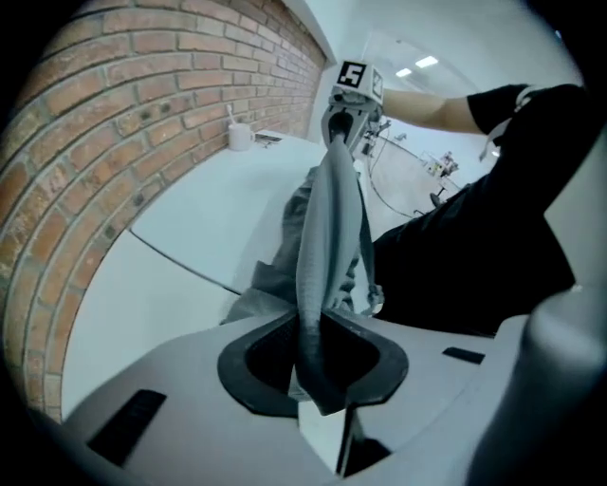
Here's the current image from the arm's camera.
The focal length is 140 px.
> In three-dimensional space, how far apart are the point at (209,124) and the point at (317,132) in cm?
177.0 cm
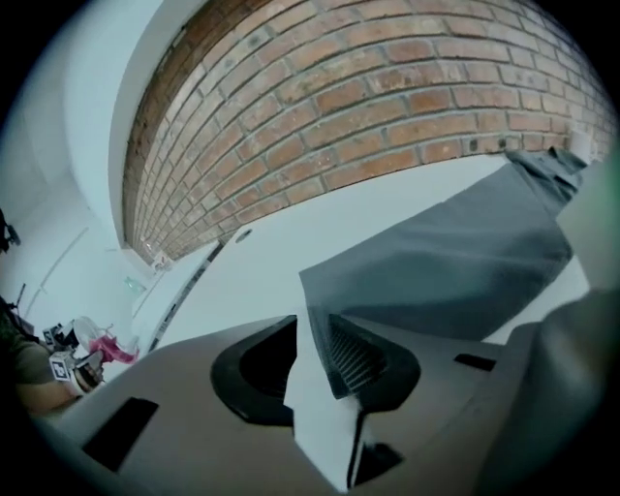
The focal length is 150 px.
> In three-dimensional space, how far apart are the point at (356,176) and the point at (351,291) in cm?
31.2 cm
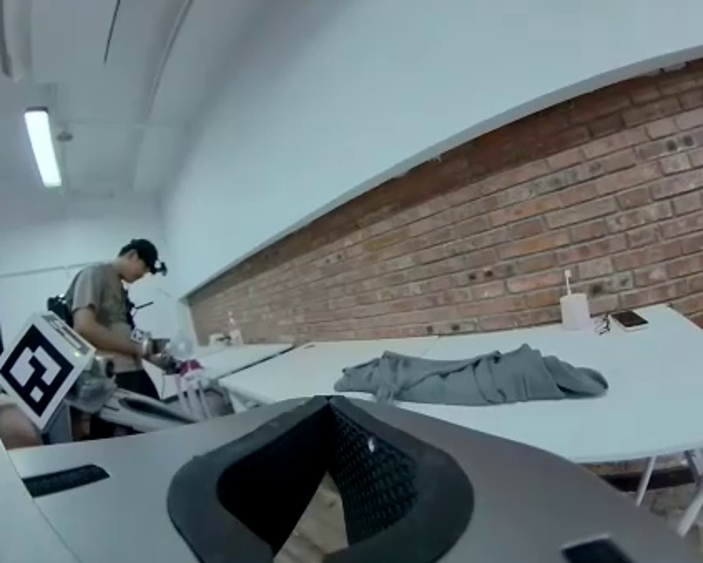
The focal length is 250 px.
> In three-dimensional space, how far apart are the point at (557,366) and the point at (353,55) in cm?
126.9 cm
